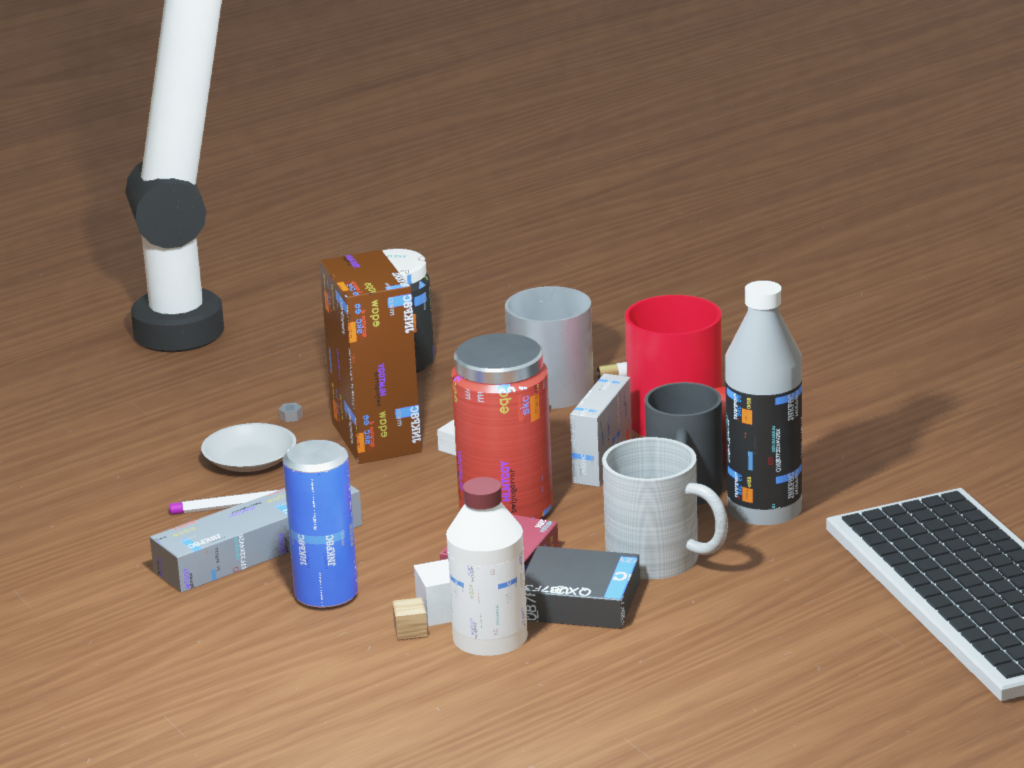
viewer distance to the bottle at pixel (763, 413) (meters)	2.40
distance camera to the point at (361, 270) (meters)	2.56
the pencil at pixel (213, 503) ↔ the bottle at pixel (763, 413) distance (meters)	0.49
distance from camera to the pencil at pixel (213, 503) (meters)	2.51
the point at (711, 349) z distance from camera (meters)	2.57
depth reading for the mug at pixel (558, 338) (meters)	2.63
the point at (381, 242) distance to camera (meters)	3.04
